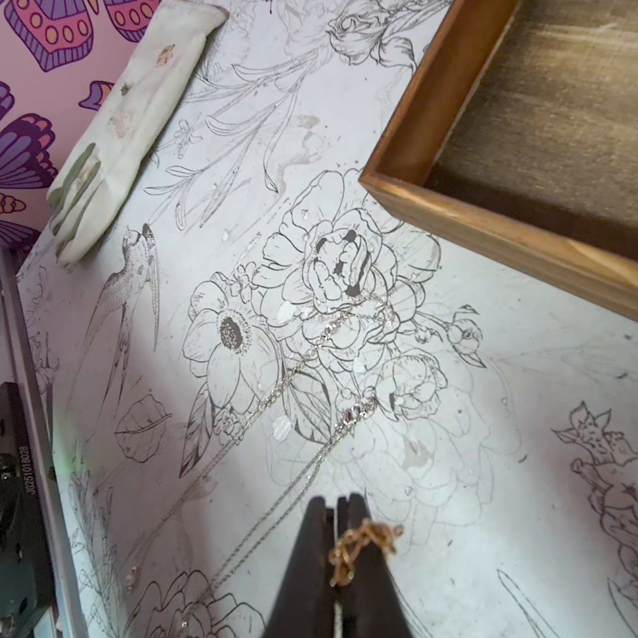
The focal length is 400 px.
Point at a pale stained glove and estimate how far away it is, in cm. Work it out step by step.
Position in the image: (88, 194)
Endpoints: (56, 245), (202, 4)
Apparent size = √((202 − 56)² + (245 − 4)²) = 282 px
Physical size ≈ 24.7 cm
Distance from the camera = focal length × physical size / apparent size = 400 × 24.7 / 282 = 35.0 cm
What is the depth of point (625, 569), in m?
0.121
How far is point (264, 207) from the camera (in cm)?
25.4
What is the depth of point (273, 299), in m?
0.228
